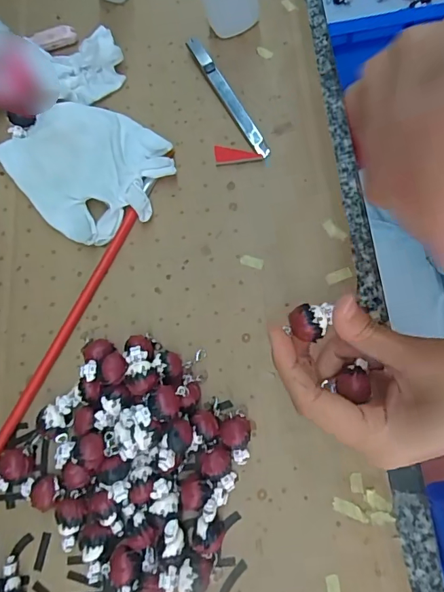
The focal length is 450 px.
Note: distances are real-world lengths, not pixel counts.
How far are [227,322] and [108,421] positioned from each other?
0.324 ft

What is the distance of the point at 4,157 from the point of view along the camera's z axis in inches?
14.31

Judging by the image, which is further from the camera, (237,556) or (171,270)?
(171,270)

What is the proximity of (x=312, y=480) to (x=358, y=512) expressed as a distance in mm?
33

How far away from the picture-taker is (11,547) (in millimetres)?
317

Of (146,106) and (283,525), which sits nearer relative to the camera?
(283,525)

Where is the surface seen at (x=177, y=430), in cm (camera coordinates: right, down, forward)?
(-2.6, 7.9, 28.6)

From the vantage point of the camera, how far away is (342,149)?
0.348 m

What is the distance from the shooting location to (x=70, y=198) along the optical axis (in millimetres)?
347

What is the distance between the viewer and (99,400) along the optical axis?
306 mm

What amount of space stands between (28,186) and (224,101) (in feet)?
0.555

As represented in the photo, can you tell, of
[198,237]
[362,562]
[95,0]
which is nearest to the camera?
[362,562]

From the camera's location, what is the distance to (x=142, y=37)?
381 mm

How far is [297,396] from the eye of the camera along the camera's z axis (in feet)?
0.734

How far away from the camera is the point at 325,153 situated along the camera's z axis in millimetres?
346

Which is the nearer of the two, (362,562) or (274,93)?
(362,562)

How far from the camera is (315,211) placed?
33.3 cm

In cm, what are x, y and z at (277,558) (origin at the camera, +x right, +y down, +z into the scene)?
(3.5, 15.8, 29.3)

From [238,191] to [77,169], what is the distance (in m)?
0.128

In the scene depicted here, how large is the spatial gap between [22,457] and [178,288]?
0.144m

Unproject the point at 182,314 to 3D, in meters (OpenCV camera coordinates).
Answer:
(-0.027, 0.012, 0.330)

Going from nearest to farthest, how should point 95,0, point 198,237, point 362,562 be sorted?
point 362,562 → point 198,237 → point 95,0
